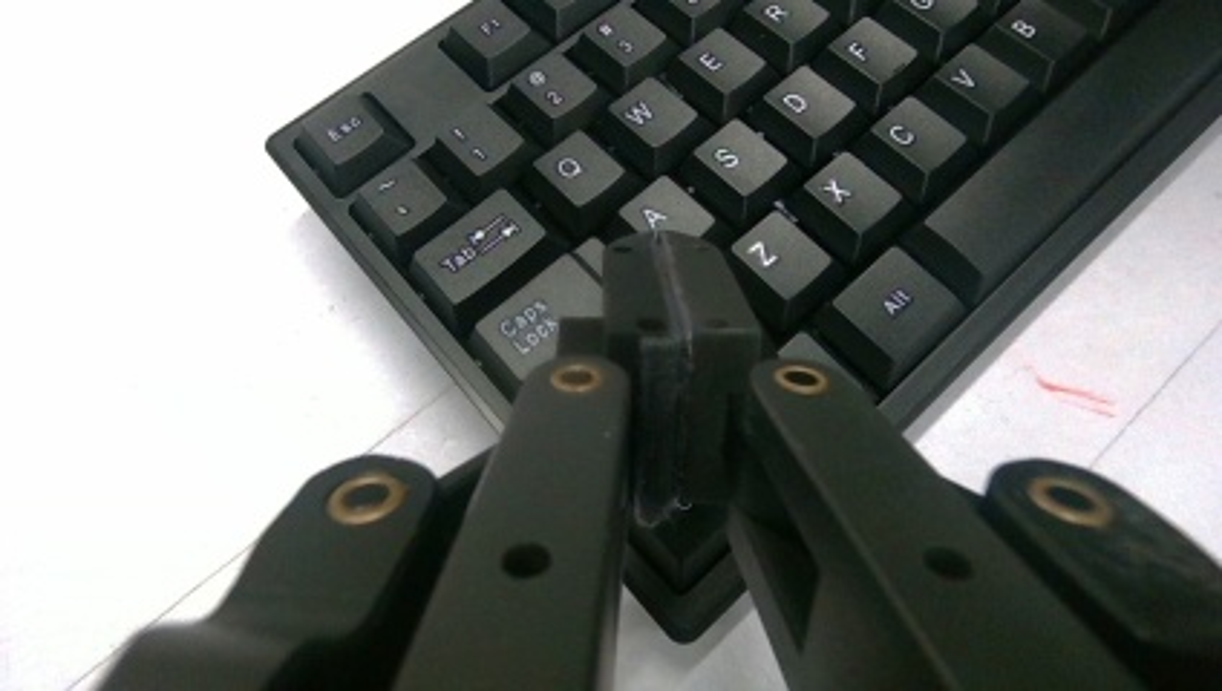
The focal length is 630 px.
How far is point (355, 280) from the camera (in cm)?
13.7
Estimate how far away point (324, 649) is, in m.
0.048
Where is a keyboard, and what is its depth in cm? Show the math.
Position in the image: (900, 148)
Edges: (318, 214), (1116, 214)
Span in pixels = 1116 − 318 = 798 px
Actual span ≈ 15.2 cm
Distance = focal length × actual span / span in pixels = 630 × 15.2 / 798 = 12.0 cm
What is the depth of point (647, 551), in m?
0.095
